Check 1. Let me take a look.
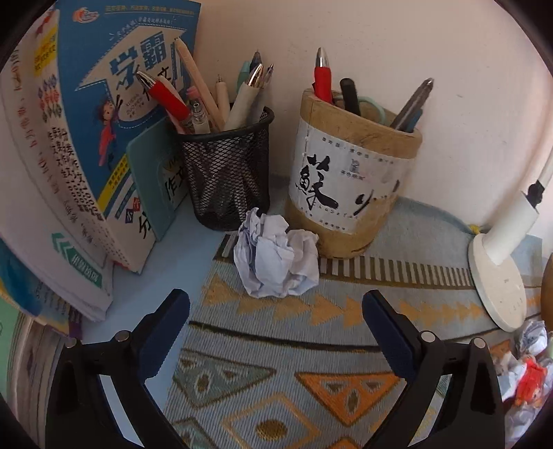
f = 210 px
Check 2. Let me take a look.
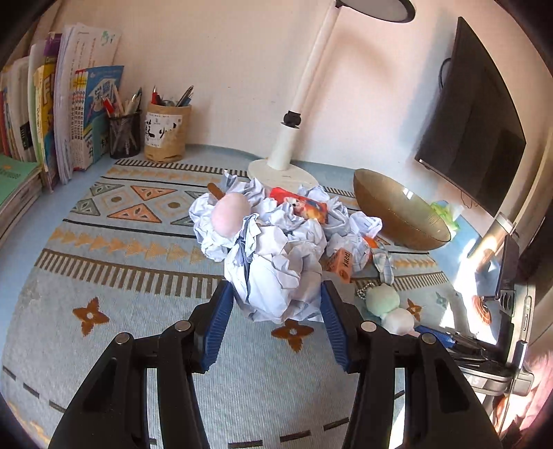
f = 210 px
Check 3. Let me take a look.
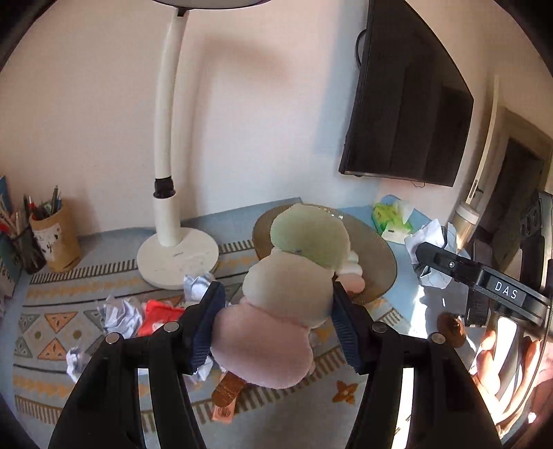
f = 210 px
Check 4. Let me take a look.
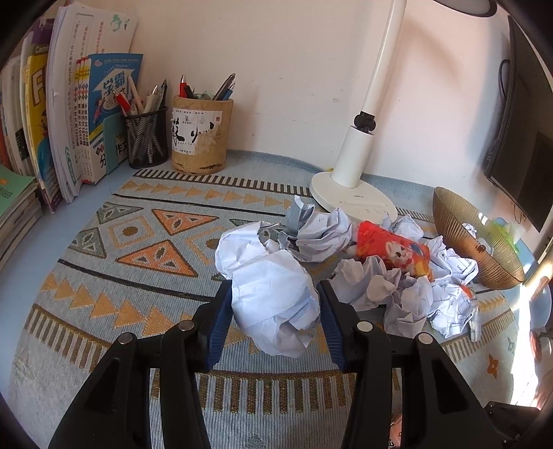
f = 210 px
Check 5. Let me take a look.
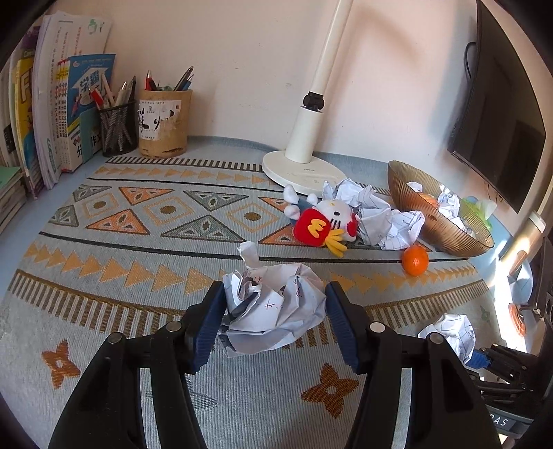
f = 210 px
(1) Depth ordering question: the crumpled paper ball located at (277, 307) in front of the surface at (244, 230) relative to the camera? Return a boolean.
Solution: true
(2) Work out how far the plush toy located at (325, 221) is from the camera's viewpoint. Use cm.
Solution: about 21.8 centimetres
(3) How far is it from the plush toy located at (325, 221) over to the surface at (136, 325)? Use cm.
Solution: about 19.9 centimetres
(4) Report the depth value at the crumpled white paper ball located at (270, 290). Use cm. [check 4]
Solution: about 8.8 centimetres
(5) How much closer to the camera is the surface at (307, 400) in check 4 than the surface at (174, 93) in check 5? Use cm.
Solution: 14.9 centimetres
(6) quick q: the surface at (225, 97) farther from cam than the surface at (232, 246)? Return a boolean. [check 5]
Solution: true
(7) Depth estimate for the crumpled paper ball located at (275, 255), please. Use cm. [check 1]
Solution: about 13.0 centimetres
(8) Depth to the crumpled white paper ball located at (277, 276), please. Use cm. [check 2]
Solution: about 10.8 centimetres
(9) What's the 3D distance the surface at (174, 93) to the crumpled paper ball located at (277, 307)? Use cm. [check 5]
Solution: about 34.0 centimetres
